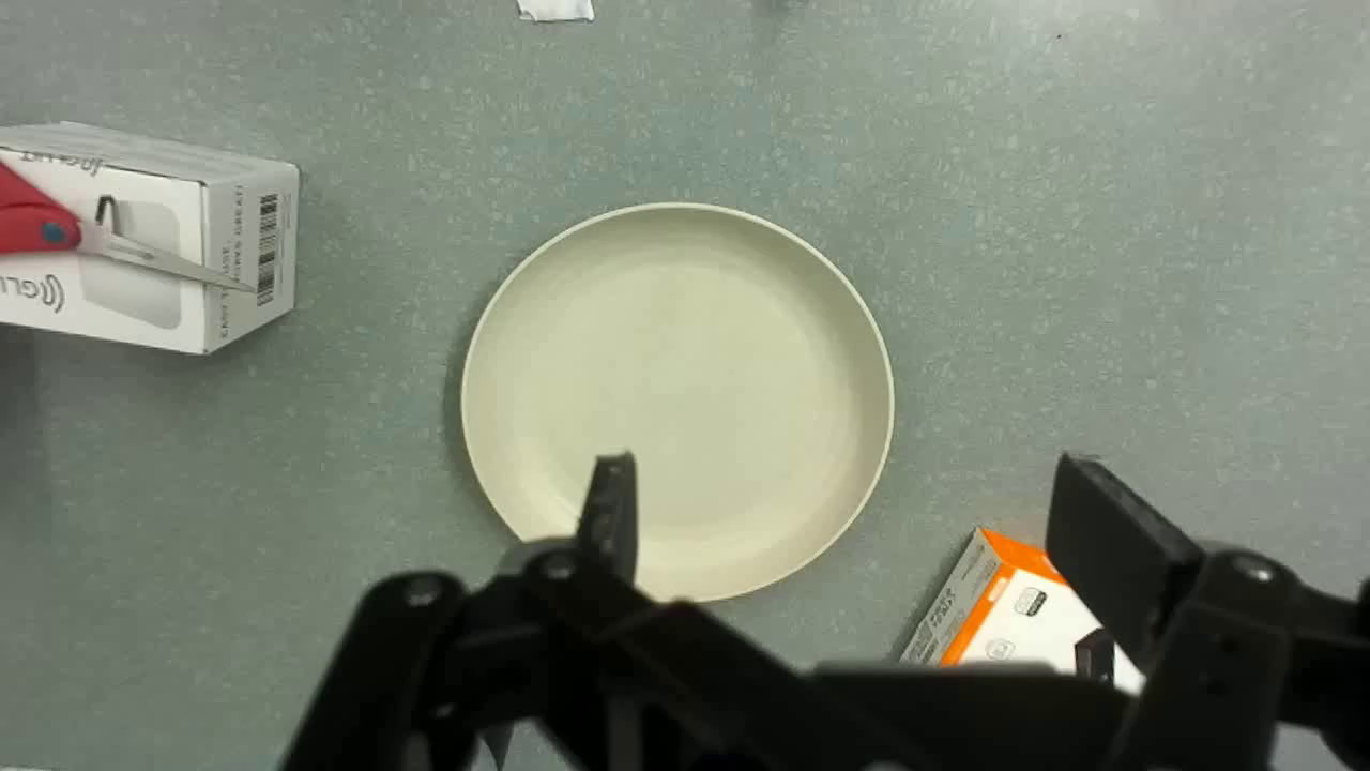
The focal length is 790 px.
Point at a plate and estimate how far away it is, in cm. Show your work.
Pixel: (685, 376)
Endpoints: (482, 312), (879, 479)
Apparent size = √((879 - 482)² + (479 - 312)²) = 431 px
Physical size ≈ 25.3 cm
Depth = focal length · physical size / apparent size = 790 · 25.3 / 431 = 46.4 cm
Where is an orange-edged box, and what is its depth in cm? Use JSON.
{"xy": [1017, 633], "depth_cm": 49.6}
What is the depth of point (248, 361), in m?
0.48
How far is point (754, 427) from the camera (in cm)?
49.1
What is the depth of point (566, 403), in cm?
48.7
